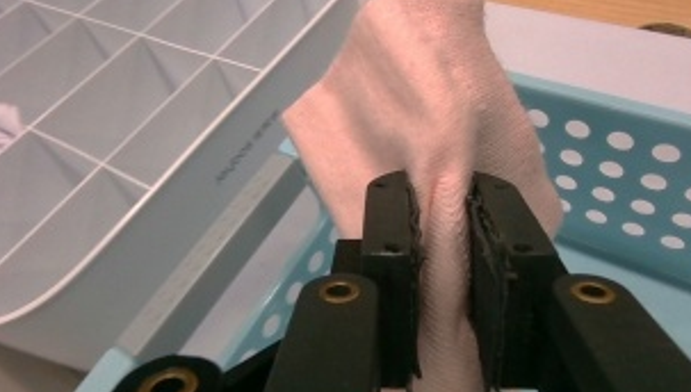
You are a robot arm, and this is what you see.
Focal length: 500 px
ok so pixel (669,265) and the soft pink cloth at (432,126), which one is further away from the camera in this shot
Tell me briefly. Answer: Of pixel (669,265) and the soft pink cloth at (432,126), the camera is farther from pixel (669,265).
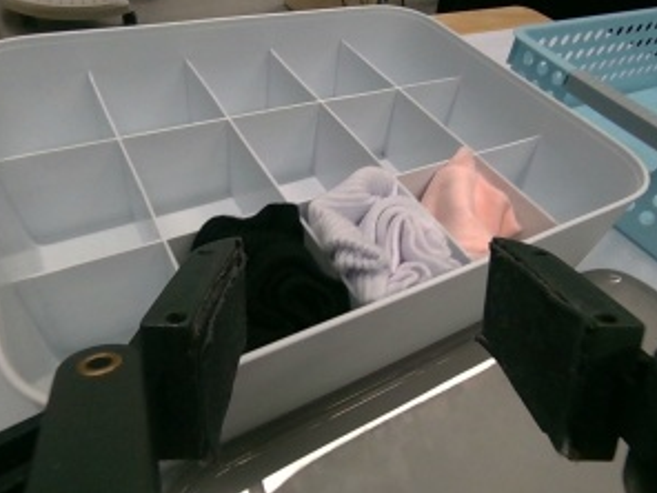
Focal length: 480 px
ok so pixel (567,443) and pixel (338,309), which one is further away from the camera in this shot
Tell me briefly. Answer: Of pixel (567,443) and pixel (338,309), the camera is farther from pixel (338,309).
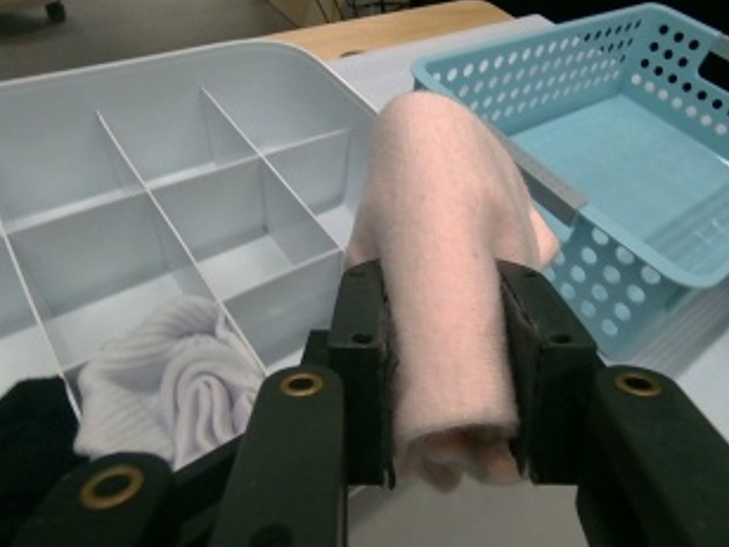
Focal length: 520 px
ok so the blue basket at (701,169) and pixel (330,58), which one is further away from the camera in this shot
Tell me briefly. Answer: Of the blue basket at (701,169) and pixel (330,58), the camera is farther from pixel (330,58).
